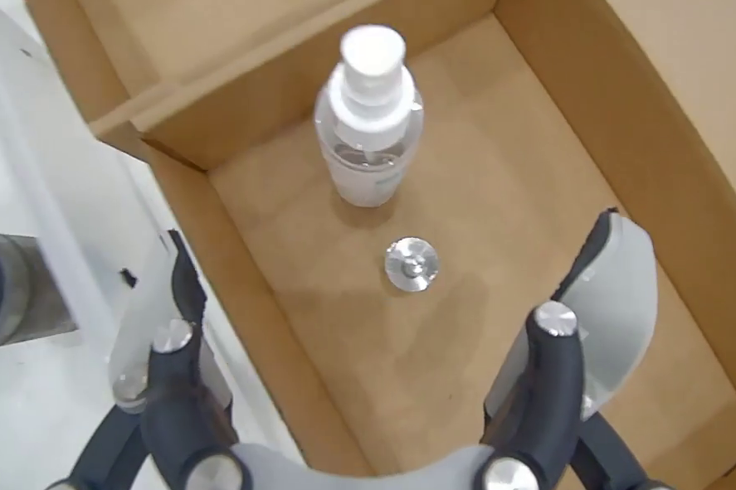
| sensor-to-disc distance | 22 cm. |
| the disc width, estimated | 3 cm. |
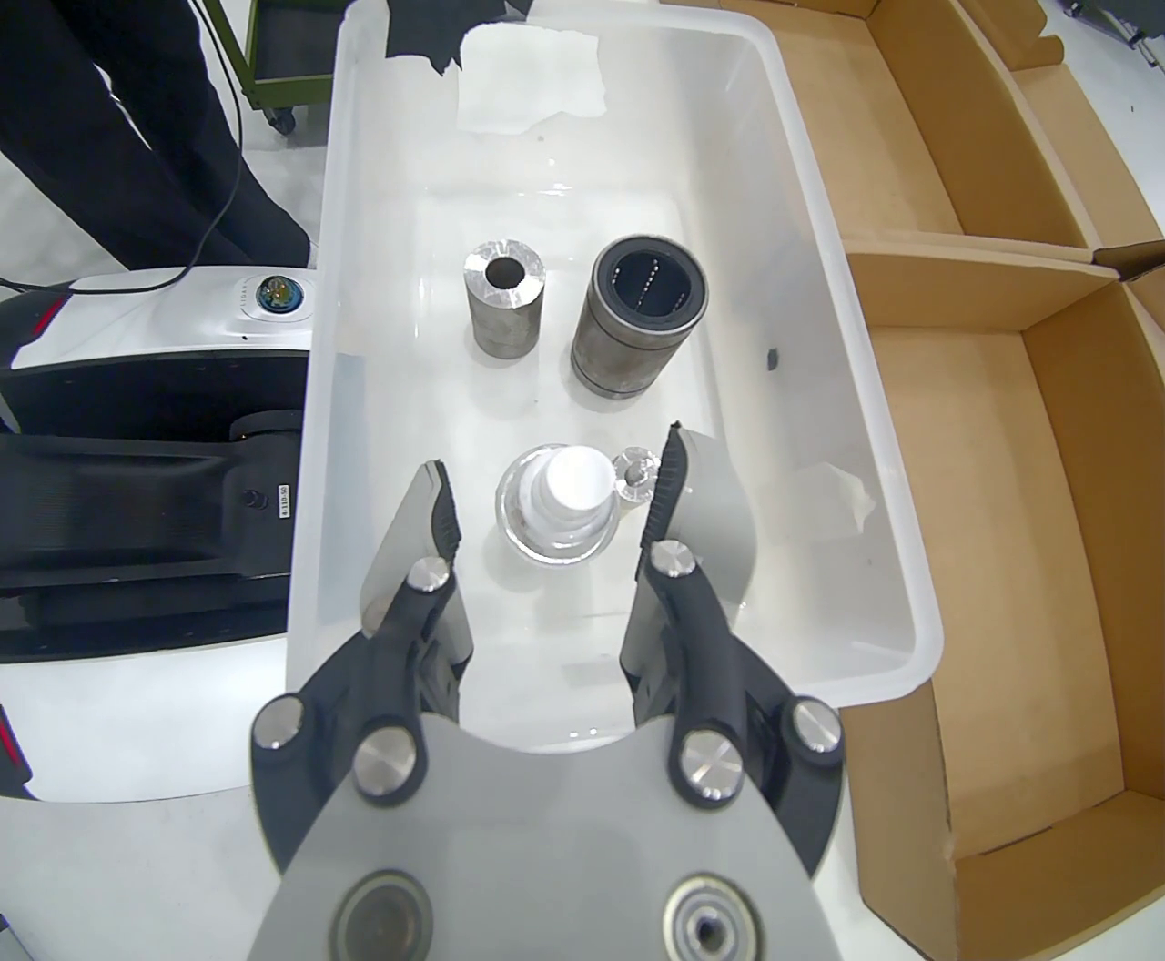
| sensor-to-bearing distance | 18 cm. |
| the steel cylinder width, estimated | 3 cm. |
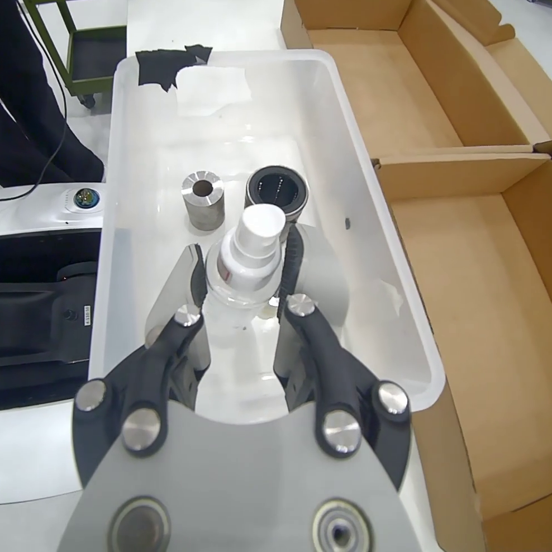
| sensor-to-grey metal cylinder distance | 24 cm. |
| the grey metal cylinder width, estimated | 3 cm. |
